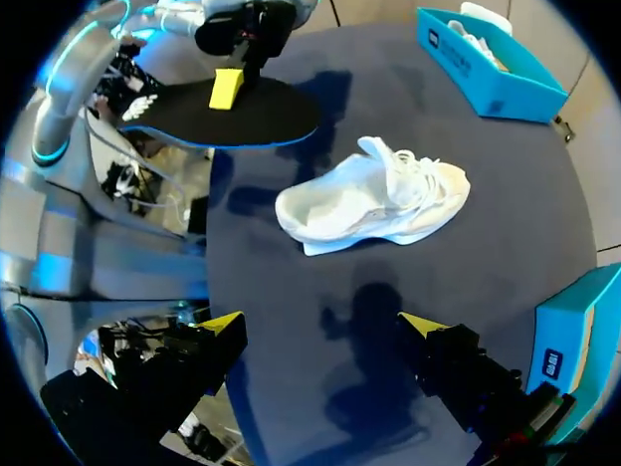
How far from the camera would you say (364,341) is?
0.289 m

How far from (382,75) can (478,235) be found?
0.424 meters

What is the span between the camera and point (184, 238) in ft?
2.475

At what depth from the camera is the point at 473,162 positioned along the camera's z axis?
28.5 centimetres

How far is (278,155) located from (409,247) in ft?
1.005

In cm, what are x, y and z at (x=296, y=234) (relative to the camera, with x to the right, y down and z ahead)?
(-1.8, 0.2, 26.2)

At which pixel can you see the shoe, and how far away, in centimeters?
(371, 198), 30.2 centimeters

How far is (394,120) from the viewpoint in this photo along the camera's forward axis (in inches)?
13.76

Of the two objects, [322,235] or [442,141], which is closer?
[322,235]

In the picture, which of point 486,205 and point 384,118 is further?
point 384,118

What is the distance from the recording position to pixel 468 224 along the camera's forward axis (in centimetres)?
27.3

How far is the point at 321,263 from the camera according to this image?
0.336m

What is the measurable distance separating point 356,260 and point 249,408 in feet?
1.275

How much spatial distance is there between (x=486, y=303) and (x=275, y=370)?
0.387 m

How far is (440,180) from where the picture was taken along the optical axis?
0.226m

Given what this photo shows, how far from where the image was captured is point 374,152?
207 mm

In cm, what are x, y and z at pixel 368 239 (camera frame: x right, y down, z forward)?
(9.1, 1.0, 32.1)

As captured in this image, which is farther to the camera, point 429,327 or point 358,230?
point 358,230

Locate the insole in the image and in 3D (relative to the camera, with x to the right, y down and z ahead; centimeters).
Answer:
(227,113), at (-7.6, -10.8, 15.6)
